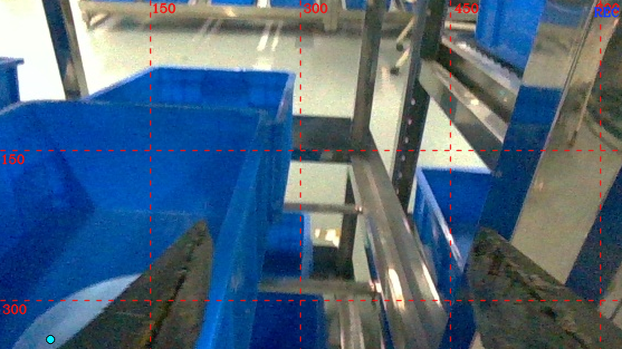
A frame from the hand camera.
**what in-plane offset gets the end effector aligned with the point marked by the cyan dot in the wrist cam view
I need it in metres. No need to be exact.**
Move 0.25 meters left and 0.31 meters down to align with the point marked by the cyan dot.

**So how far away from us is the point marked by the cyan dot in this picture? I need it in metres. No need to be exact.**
The camera is 0.43 meters from the point marked by the cyan dot.

